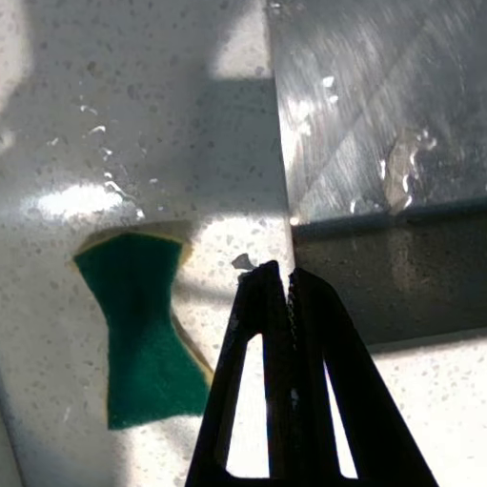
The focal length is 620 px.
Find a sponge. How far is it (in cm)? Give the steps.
Location: (128, 264)
Edge pixels: (125, 234), (162, 419)
Span in the image = sqrt((162 - 125)^2 + (419 - 234)^2) = 189 px
Physical span ≈ 8.9 cm
Distance = focal length * physical span / span in the image = 620 * 8.9 / 189 = 29.2 cm
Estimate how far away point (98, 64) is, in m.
0.260
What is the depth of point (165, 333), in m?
0.284
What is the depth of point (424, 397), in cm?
32.7
